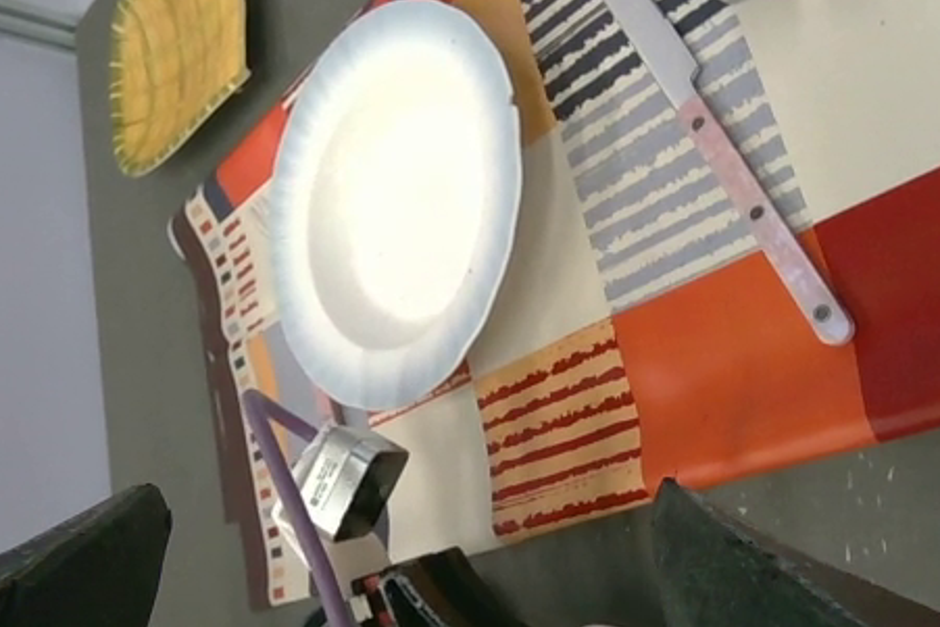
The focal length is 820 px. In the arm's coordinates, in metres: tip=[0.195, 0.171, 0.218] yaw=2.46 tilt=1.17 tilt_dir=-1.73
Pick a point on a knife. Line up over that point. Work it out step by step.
Knife: pixel (659, 42)
Going straight down, the gripper lands at: (860, 470)
Error right in the picture ≈ -0.070 m
Error up in the picture ≈ 0.175 m
Picture right, in the arm's axes = (cos(yaw), sin(yaw)) = (cos(2.46), sin(2.46)) = (-0.777, 0.630)
Picture up, in the arm's axes = (-sin(yaw), cos(yaw)) = (-0.630, -0.777)
Move = error right · picture right + error up · picture up = -0.070 · (-0.777, 0.630) + 0.175 · (-0.630, -0.777) = (-0.056, -0.180) m
Goal = tip + move = (0.195, 0.171) + (-0.056, -0.180) = (0.139, -0.009) m
Length of the move = √((-0.056)² + (-0.180)²) = 0.189 m
Lined up to begin with (within 0.02 m)? 0.189 ≥ 0.02, so no
